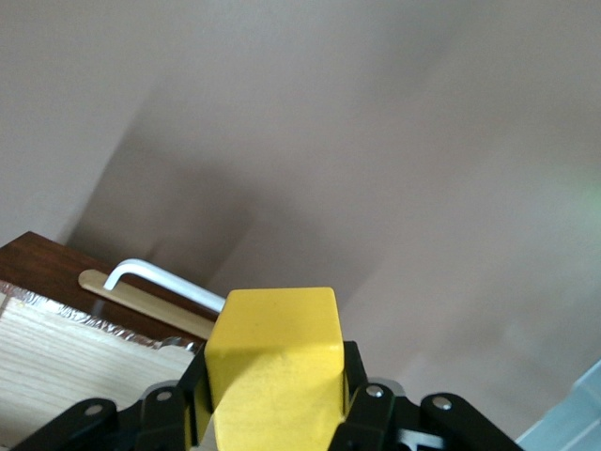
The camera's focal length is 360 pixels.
In the depth comparison of the drawer @ 67,361 and the block @ 273,361, the closer one is the block.
Measured from the camera, the surface at 326,328 is 13.3 centimetres away.
The range from the camera to the surface at 500,82 is 42.5 centimetres.
As for the surface at 445,374 and the surface at 161,141, the farther away is the surface at 445,374.
